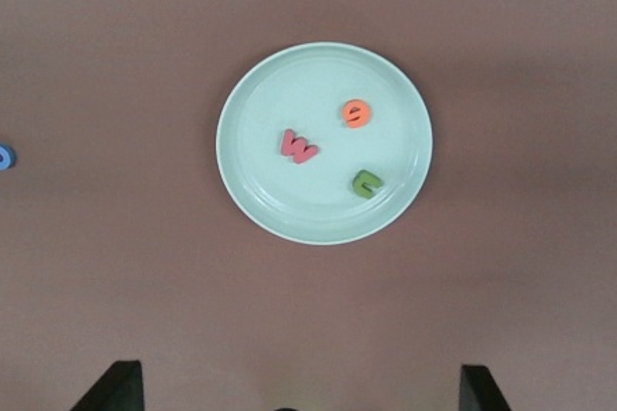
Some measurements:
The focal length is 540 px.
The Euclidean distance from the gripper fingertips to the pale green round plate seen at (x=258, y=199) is 37 centimetres.
